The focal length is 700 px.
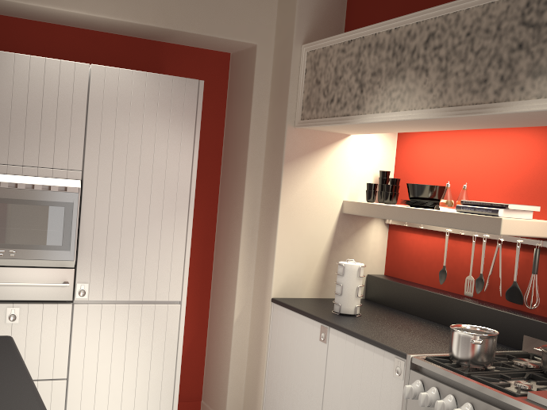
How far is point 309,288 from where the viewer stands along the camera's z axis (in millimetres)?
4467

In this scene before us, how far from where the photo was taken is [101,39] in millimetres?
4469

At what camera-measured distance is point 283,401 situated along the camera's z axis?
4.14 metres

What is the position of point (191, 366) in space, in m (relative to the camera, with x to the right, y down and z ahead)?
(-0.57, 1.14, 4.90)

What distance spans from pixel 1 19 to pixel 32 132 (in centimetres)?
102

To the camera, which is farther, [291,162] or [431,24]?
[291,162]

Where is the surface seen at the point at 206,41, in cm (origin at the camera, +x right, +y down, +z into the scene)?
(-43, -105, 454)

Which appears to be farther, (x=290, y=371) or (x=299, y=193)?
(x=299, y=193)

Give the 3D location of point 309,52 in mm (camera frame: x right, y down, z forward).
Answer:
(213, -917, 4268)

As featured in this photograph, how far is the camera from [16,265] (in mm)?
3617

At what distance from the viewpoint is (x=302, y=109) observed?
4294 millimetres

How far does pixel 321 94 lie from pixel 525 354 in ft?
5.84

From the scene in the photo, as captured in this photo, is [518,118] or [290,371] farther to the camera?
[290,371]

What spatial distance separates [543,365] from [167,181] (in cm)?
215

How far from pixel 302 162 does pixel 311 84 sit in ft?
1.59

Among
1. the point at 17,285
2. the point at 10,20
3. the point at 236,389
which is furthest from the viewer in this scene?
the point at 236,389

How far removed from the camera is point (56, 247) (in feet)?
12.1

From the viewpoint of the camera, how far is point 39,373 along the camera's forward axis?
371cm

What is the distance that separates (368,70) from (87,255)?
1.80 meters

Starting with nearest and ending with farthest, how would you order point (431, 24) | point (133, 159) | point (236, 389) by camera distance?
point (431, 24) < point (133, 159) < point (236, 389)

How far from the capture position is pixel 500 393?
264 centimetres

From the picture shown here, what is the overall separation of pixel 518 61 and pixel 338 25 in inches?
72.1

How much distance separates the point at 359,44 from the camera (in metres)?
3.79
